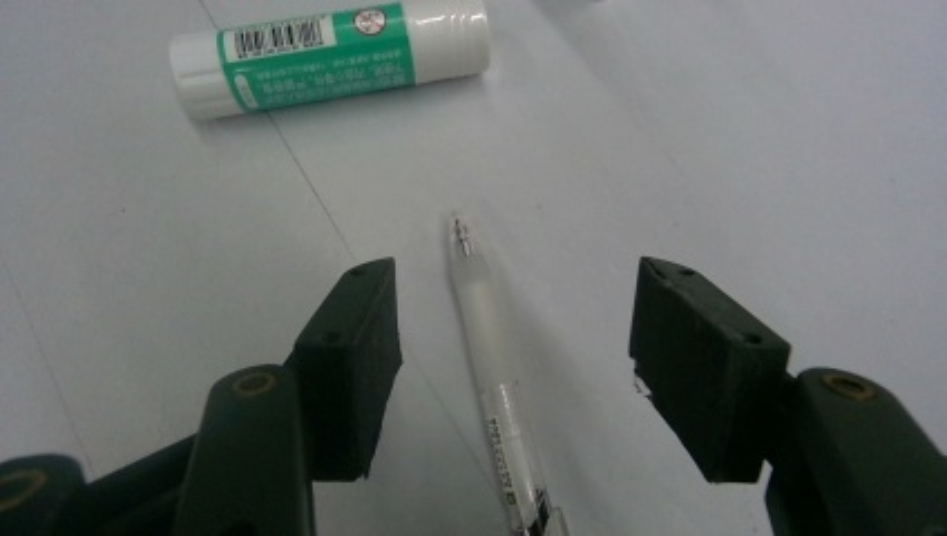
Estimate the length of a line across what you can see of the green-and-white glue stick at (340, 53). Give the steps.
Real span ≈ 9.7 cm
Edges: (175, 80), (488, 30)
Span in the image = √((488 − 175)² + (80 − 30)²) = 317 px
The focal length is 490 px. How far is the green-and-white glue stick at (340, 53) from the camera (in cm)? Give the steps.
Distance from the camera = focal length × real span / span in the image = 490 × 9.7 / 317 = 15.0 cm
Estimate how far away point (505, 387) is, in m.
0.15
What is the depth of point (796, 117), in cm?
17.4
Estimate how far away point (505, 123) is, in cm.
16.8
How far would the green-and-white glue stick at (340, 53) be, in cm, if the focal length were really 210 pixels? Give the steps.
Distance from the camera = focal length × real span / span in the image = 210 × 9.7 / 317 = 6.4 cm
